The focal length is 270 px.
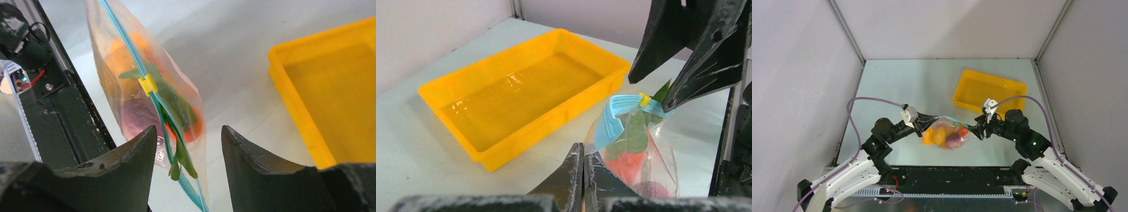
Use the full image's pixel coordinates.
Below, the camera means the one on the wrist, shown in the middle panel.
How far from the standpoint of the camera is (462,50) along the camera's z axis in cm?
79.3

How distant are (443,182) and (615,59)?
1.368 ft

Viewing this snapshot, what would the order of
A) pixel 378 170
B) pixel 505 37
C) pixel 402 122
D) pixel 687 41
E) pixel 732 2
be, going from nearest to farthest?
pixel 732 2, pixel 687 41, pixel 378 170, pixel 402 122, pixel 505 37

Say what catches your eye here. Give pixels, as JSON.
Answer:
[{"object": "zip-top bag", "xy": [652, 147]}]

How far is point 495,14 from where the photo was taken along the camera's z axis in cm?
89.8

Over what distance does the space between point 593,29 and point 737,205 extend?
34.46 inches

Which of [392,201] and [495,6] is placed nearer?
[392,201]

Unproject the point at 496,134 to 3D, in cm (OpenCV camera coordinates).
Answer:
(-12.8, 5.5, 53.1)

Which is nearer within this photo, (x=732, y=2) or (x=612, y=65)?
(x=732, y=2)

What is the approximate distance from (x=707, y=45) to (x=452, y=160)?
0.45 m

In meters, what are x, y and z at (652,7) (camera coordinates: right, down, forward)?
(0.089, -0.098, 0.265)

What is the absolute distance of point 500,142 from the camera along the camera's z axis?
43.6cm

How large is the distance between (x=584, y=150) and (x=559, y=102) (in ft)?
1.52

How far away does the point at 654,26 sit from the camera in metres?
0.27

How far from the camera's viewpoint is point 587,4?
2.712ft

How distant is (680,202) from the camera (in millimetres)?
32

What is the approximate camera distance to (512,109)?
58.0cm

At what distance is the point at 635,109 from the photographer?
0.23m
